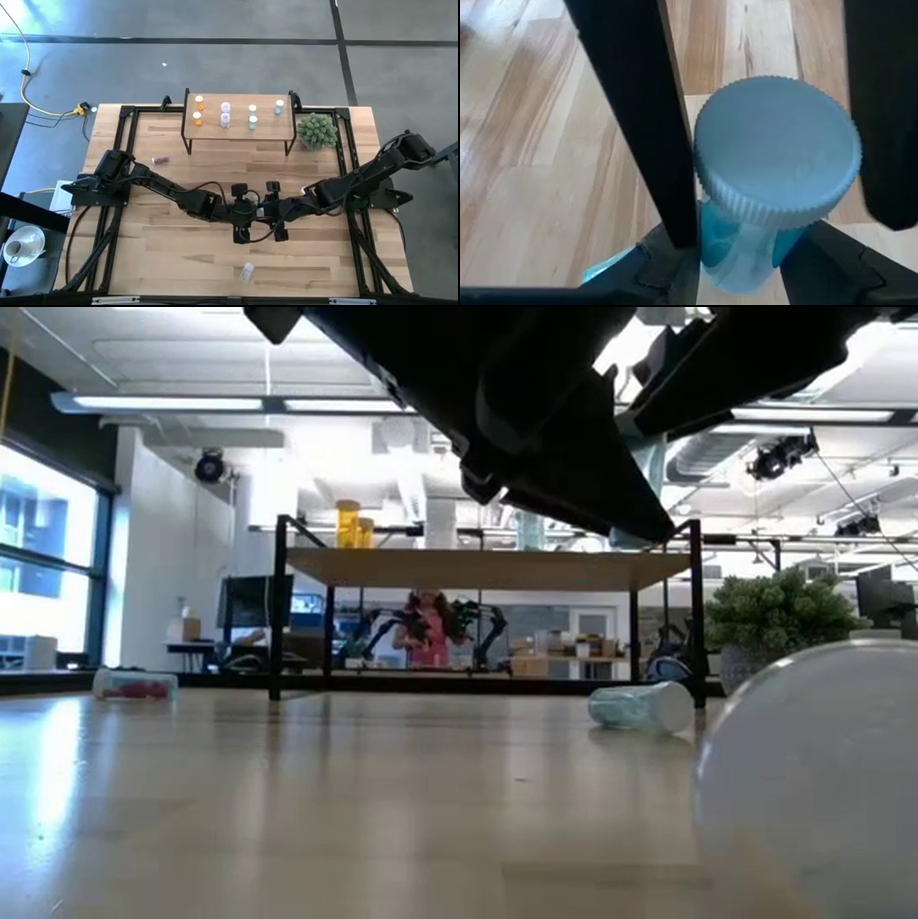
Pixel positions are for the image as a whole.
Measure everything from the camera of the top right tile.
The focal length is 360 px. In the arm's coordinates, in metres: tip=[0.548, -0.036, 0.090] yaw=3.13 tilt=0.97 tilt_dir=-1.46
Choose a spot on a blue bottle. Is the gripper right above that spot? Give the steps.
Blue bottle: at (760, 191)
Where the gripper would land: (745, 218)
Offset right in the picture ≈ 0.007 m
Offset up in the picture ≈ -0.018 m (as if seen from straight overhead; perspective puts the point's pixel above the landing spot)
Picture right, in the arm's axes = (cos(yaw), sin(yaw)) = (cos(3.13), sin(3.13)) = (-1.000, 0.012)
Picture up, in the arm's axes = (-sin(yaw), cos(yaw)) = (-0.012, -1.000)
Move = offset right × picture right + offset up × picture up = 0.007 × (-1.000, 0.012) + (-0.018) × (-0.012, -1.000) = (-0.007, 0.018) m
Target = tip + move = (0.548, -0.036) + (-0.007, 0.018) = (0.541, -0.018) m
Distance to move = √((-0.007)² + 0.018²) = 0.019 m
Lined up (within 0.02 m)? 0.019 < 0.02, so yes
